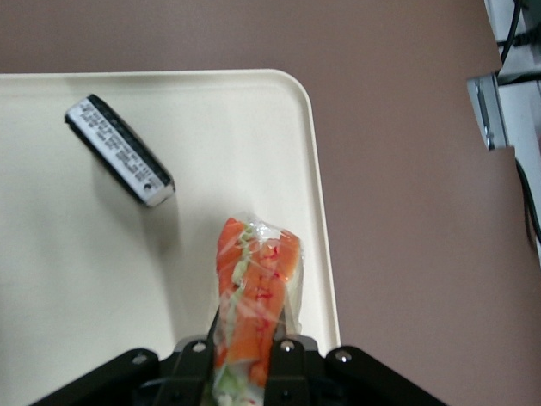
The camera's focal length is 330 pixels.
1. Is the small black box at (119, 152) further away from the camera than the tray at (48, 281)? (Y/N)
N
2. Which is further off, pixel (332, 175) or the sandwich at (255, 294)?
Pixel (332, 175) sits farther back.
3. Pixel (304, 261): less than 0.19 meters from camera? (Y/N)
N
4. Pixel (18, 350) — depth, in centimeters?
Looks like 23.6 centimeters.
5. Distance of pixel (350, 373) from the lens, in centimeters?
9.5 centimeters, roughly.
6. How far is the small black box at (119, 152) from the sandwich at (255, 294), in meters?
About 0.130 meters.
